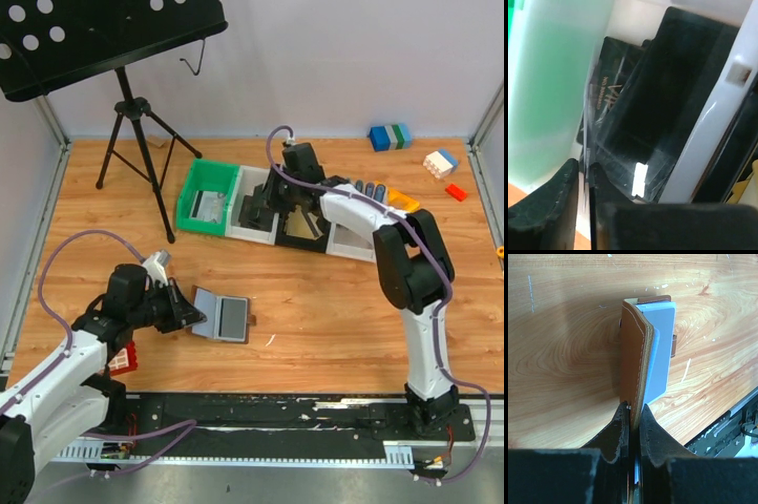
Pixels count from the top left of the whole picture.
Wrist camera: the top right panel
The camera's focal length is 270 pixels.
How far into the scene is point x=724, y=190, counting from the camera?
About 10.2 centimeters.

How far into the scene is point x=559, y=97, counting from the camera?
About 18.2 centimeters.

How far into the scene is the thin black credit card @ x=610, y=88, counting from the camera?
About 19.3 centimeters.

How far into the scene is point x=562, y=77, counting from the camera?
About 17.6 centimeters.

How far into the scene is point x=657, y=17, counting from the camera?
About 17.8 centimeters.

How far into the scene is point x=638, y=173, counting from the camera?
About 19.3 centimeters.

